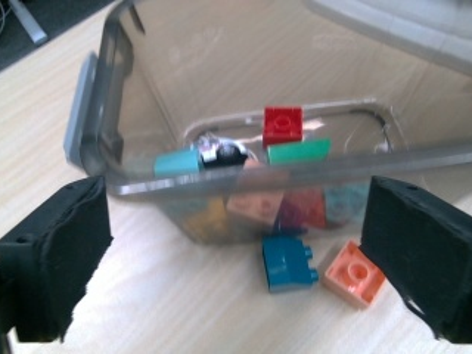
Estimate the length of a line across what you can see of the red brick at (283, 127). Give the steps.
Real size ≈ 3.2 cm
Edges: (263, 127), (301, 127)
Apparent size = 301 - 263 = 38 px
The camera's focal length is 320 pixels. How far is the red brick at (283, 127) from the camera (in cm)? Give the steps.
Distance from the camera = focal length * real size / apparent size = 320 * 3.2 / 38 = 26.9 cm
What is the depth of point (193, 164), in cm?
21.8
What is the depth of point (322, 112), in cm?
30.0
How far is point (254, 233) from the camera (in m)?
0.22
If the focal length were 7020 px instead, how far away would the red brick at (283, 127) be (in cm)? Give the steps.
Distance from the camera = focal length * real size / apparent size = 7020 * 3.2 / 38 = 591.2 cm
